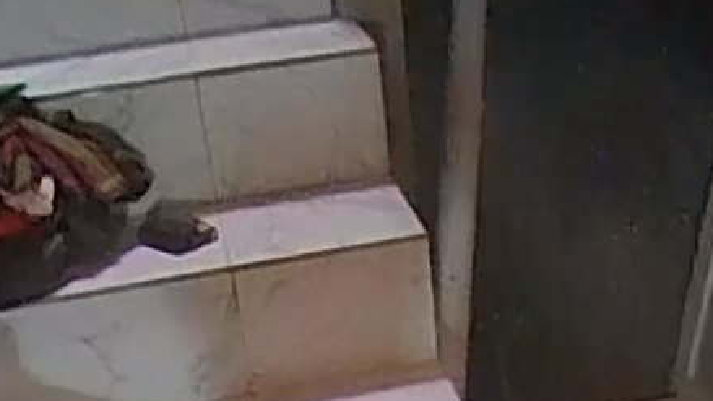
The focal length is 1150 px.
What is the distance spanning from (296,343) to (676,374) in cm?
90.3

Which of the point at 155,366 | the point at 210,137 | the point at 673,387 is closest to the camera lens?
the point at 155,366

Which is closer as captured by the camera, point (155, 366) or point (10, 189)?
point (10, 189)

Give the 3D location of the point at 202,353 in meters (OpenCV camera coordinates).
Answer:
(-0.250, 0.248, 1.862)

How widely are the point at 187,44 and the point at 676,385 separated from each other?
1.22 m

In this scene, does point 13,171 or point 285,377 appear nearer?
point 13,171

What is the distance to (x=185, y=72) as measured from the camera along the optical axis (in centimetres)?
199.8

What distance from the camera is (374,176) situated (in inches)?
88.67

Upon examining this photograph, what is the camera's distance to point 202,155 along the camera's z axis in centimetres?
220.5

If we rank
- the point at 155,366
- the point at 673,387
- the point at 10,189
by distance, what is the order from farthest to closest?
1. the point at 673,387
2. the point at 155,366
3. the point at 10,189

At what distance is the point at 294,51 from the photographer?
190.8 centimetres

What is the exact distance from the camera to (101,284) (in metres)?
1.74

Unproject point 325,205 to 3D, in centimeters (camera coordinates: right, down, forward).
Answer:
(-4.9, 0.8, 183.1)

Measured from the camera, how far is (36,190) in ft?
5.57

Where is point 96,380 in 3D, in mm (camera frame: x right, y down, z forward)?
(-415, 288, 1833)

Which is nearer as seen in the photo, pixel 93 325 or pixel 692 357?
pixel 93 325

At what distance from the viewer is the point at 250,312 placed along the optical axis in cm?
180.2

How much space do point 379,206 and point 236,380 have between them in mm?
382

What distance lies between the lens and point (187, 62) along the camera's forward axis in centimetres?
197.5

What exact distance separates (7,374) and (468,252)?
79.2 centimetres

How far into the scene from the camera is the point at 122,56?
2002mm

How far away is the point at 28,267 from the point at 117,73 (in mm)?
479

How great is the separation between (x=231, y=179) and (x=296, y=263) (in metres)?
0.60
